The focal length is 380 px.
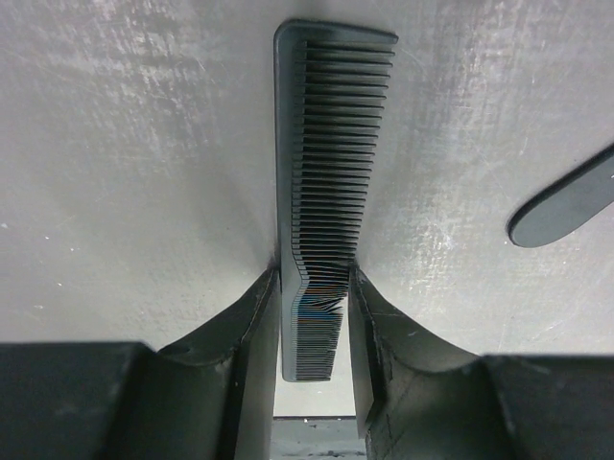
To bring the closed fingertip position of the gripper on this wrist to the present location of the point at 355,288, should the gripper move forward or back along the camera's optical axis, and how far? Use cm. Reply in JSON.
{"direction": "back", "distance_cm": 2.7}

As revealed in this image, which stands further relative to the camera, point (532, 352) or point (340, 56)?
point (340, 56)

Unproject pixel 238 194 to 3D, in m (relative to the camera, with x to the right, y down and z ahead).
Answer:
(-0.024, -0.012, 0.121)

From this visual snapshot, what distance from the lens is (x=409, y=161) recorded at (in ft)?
0.366

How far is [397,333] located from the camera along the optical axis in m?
0.083

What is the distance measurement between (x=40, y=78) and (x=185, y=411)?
95 millimetres

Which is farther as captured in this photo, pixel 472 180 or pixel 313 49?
pixel 472 180

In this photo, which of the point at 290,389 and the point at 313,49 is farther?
the point at 290,389

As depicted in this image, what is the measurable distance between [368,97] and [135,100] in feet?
0.203

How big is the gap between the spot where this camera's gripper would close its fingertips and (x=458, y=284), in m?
0.059

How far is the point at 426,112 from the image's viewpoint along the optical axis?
101mm

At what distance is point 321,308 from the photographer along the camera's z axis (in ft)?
0.524

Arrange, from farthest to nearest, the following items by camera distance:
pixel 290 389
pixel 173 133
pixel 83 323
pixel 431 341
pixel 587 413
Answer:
1. pixel 290 389
2. pixel 83 323
3. pixel 173 133
4. pixel 431 341
5. pixel 587 413

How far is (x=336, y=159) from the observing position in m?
0.110

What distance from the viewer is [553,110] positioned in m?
0.100

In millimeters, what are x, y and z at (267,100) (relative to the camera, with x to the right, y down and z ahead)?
(-12, -35, 99)

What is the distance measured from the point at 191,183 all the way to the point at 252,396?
0.069 m

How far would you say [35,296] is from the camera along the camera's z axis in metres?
0.161

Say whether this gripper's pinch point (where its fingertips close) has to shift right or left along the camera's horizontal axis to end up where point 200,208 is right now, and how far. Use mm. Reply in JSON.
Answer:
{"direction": "left", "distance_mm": 38}

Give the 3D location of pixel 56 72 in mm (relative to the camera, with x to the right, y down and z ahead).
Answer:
(-65, -40, 94)

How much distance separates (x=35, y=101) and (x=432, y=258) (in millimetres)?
134

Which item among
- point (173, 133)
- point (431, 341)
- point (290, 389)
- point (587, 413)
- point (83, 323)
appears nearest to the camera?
point (587, 413)

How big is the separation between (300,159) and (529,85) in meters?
0.063

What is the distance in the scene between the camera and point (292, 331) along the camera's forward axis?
0.173m

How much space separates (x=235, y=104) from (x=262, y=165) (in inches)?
0.79

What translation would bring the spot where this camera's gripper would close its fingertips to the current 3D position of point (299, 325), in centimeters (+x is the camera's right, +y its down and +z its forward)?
(-0.6, 2.4, 2.0)

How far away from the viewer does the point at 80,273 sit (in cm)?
15.0
